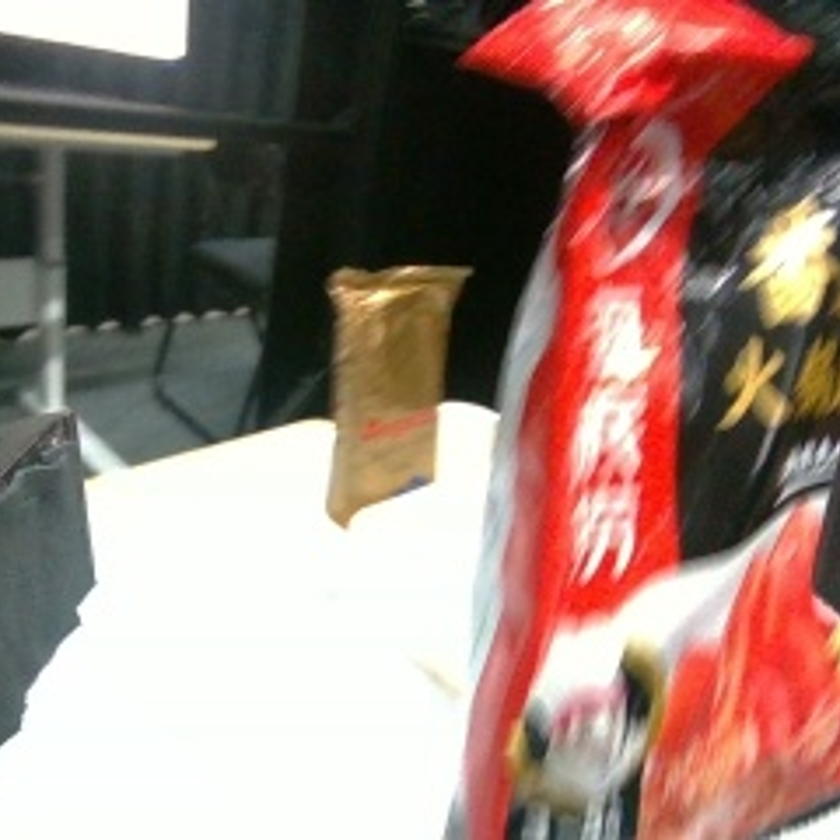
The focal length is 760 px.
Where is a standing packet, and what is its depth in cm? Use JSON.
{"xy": [393, 390], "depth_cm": 43.2}
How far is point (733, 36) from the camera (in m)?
0.134
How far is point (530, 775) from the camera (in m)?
0.152
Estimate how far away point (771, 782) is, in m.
0.182
